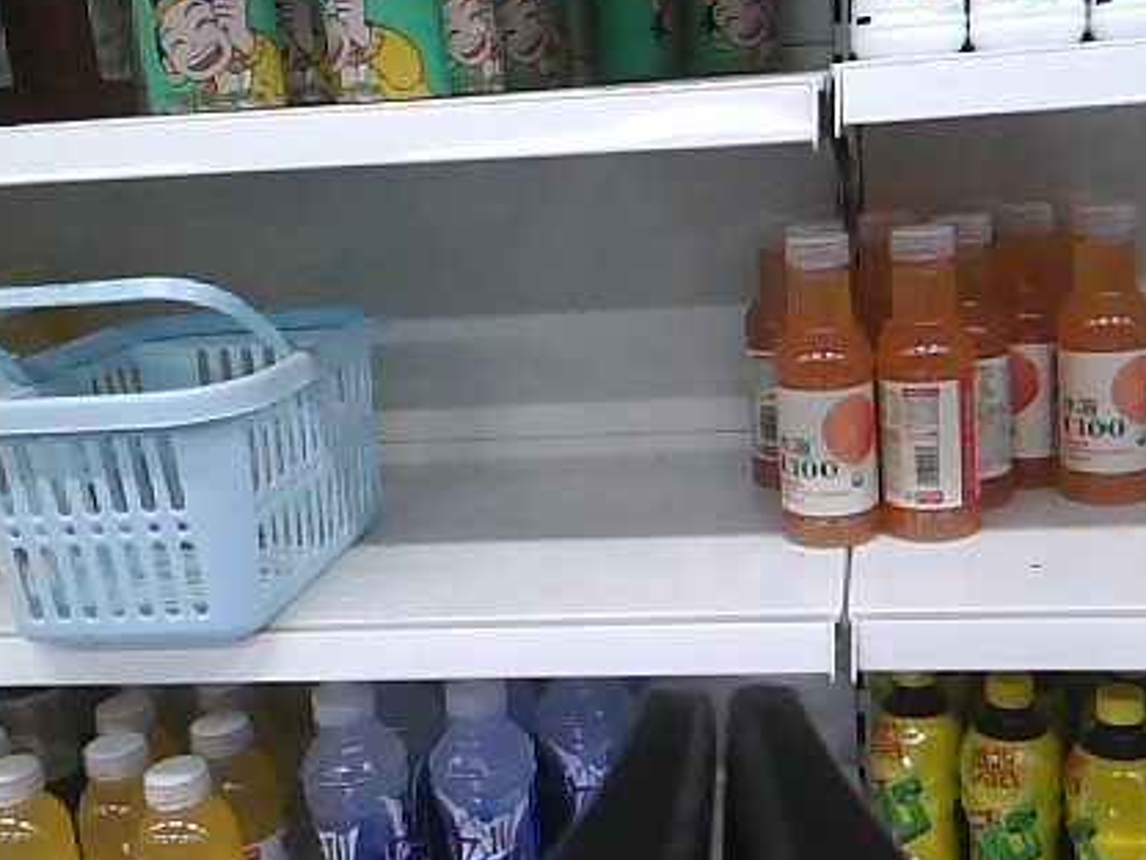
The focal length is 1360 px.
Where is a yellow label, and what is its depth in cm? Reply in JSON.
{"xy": [1006, 778], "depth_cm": 86.3}
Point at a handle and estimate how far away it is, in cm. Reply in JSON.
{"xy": [155, 285], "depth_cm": 72.9}
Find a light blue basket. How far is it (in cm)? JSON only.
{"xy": [174, 469], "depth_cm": 74.3}
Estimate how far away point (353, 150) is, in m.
0.71
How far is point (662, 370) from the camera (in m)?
1.09
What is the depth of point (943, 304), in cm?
83.0
